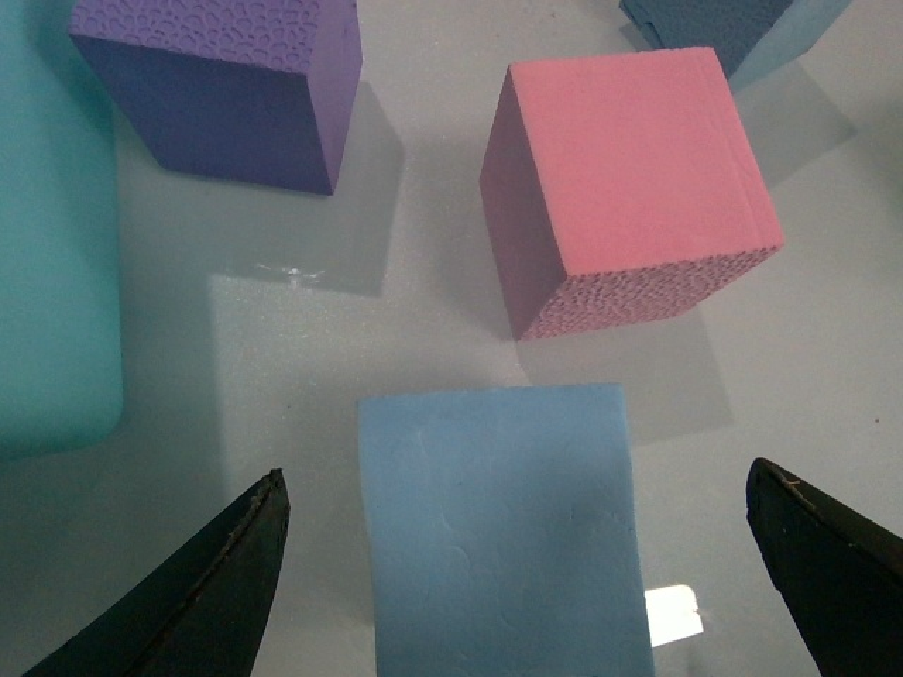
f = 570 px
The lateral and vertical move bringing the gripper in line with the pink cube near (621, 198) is 34 mm right and 32 mm up.
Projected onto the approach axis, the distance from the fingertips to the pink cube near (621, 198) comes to 62 mm.
